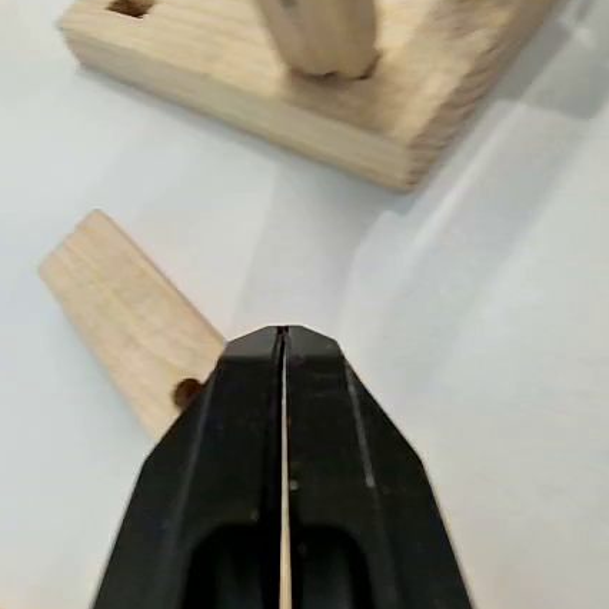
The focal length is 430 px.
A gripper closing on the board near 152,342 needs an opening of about 3.7 cm.
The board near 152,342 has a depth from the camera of 14.8 cm.
